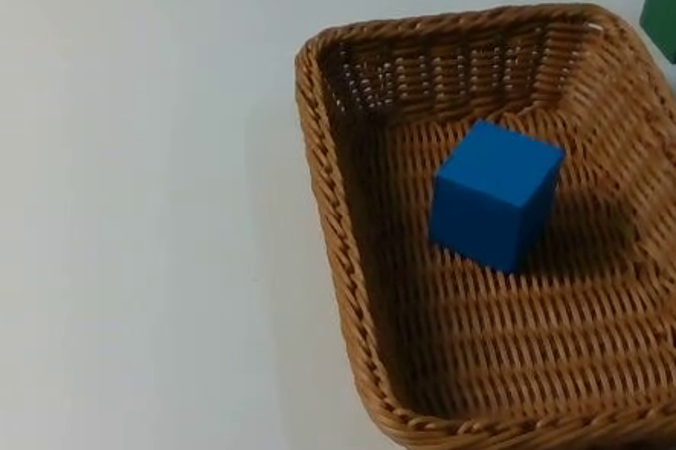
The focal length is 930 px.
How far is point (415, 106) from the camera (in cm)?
59.2
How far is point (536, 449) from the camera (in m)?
0.38
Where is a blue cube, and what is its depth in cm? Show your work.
Position in the image: (495, 196)
Edges: (469, 258), (515, 132)
Size in pixels = √((515 − 469)² + (258 − 132)²) = 134 px
Real size ≈ 7.1 cm
Distance from the camera = focal length × real size / size in pixels = 930 × 7.1 / 134 = 49.3 cm
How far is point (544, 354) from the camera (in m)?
0.48
